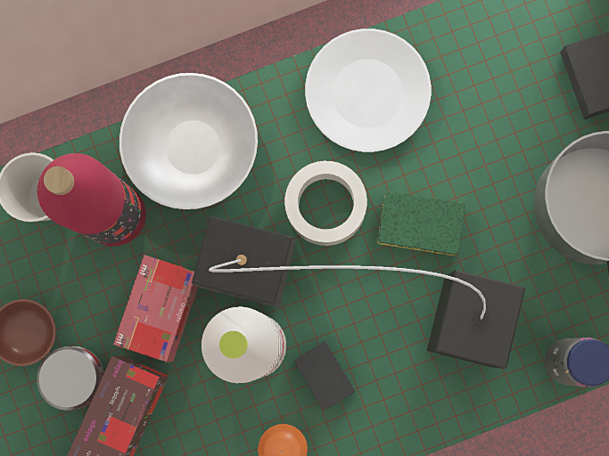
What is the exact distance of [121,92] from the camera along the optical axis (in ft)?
7.646

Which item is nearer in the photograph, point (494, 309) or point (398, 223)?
point (494, 309)

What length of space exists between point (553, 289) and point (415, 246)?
20.1 centimetres

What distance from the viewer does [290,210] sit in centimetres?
144.7

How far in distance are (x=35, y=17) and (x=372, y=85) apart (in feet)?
2.199

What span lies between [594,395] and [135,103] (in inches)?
48.85

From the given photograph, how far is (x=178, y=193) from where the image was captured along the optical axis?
148.4 centimetres

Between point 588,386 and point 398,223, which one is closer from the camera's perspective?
point 588,386

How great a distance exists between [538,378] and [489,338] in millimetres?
168

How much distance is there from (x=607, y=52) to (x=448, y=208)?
30.8cm

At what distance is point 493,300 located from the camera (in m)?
1.338

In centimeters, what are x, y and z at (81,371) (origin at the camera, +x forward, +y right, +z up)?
(144.3, -29.8, -19.3)

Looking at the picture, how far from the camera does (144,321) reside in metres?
1.424

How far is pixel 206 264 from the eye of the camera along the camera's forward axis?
4.549 ft

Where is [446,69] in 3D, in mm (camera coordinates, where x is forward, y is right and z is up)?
(1512, 199, 224)

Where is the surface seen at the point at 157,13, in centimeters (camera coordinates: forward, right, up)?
(204.4, -27.8, 40.6)

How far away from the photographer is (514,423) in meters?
2.227

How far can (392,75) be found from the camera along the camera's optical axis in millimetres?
1509

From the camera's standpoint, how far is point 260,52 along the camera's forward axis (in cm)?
233.2

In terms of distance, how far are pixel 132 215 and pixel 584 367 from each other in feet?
1.986
